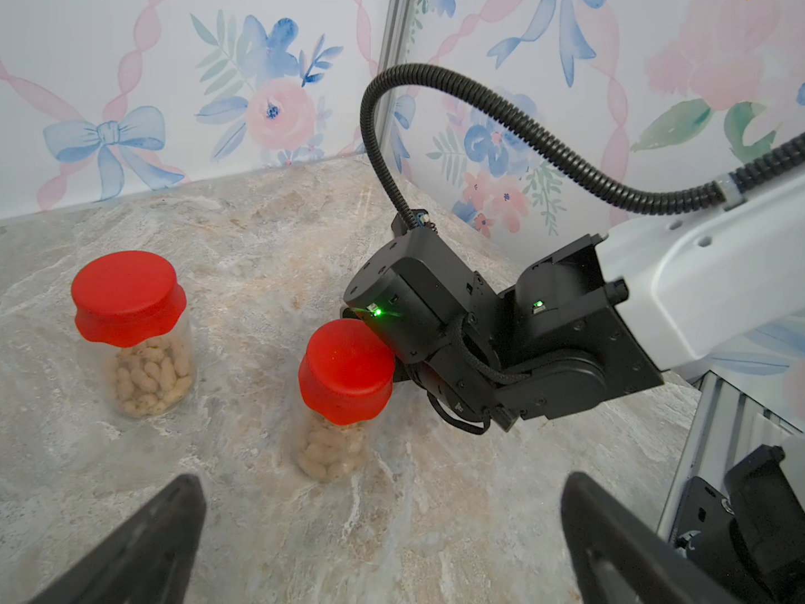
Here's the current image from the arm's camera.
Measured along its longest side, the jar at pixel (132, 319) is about 13 centimetres.
